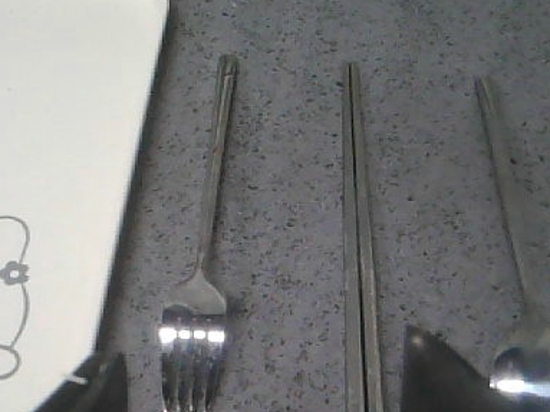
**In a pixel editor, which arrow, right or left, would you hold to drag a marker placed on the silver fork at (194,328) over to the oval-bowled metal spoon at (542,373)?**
right

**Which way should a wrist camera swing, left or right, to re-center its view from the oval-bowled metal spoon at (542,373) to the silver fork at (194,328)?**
left

